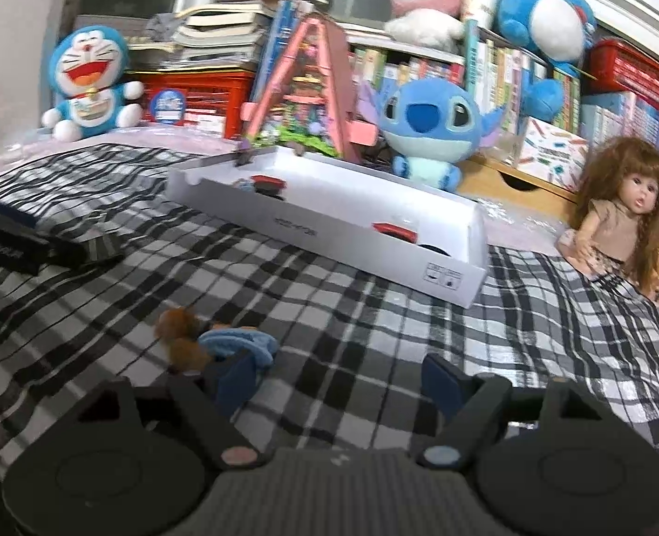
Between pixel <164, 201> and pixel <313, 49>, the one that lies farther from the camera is pixel <313, 49>.
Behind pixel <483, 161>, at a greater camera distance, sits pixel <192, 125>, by 4 inches.
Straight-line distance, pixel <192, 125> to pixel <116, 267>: 20 inches.
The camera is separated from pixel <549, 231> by 19 inches.
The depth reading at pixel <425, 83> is 16 inches.
